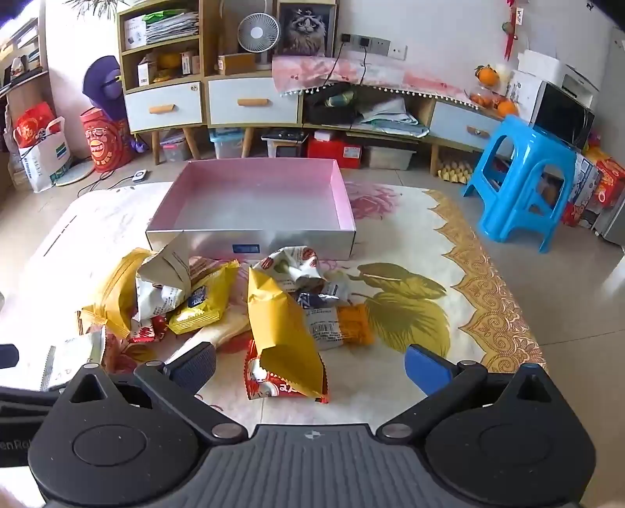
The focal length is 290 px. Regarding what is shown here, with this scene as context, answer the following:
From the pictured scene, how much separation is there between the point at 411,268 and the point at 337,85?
93.4 centimetres

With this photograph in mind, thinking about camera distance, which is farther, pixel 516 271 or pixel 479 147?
pixel 479 147

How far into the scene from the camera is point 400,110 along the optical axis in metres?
1.06

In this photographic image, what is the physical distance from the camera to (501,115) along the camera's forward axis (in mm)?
1023

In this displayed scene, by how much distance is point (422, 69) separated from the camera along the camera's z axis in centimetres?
107.9

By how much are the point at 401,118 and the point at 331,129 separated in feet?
0.99

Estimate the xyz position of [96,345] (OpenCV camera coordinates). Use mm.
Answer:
(-205, 65, 211)

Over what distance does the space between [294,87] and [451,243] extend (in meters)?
0.91

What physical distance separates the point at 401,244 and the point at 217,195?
29.5 cm

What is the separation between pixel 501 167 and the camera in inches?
44.54

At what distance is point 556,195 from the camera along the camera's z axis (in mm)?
1181

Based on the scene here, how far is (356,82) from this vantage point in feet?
3.09

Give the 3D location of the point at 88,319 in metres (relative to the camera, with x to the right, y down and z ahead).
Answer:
(-0.240, 0.046, 0.237)

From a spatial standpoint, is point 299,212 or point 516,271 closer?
point 299,212

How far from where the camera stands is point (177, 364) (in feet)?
0.31

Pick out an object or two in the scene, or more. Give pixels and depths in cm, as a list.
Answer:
- blue plastic stool (524, 184): 81.3 cm
- long yellow packet (284, 332): 18.5 cm
- red packet (269, 387): 23.0 cm

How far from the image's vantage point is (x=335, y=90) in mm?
957

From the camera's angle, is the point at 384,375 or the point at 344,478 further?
the point at 384,375
